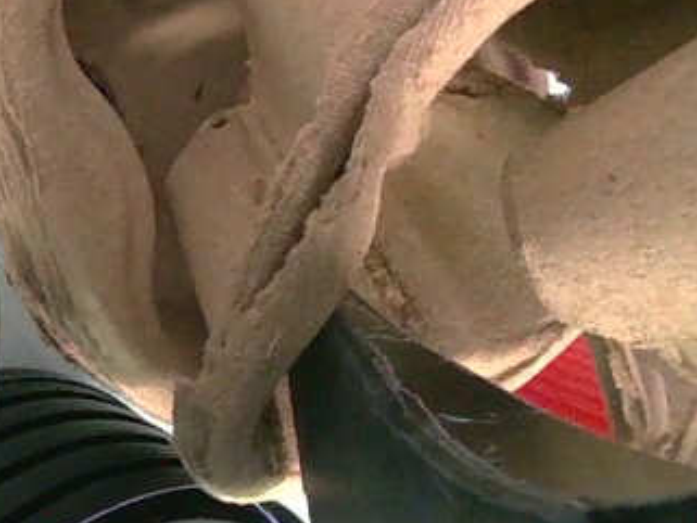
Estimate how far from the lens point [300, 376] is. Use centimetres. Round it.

about 12 cm

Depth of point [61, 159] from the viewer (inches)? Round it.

about 5 in

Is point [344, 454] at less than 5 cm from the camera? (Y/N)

N

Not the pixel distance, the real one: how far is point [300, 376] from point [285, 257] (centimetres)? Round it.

about 3 cm

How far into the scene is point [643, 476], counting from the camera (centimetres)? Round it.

about 7 cm

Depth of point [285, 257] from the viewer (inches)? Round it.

about 4 in

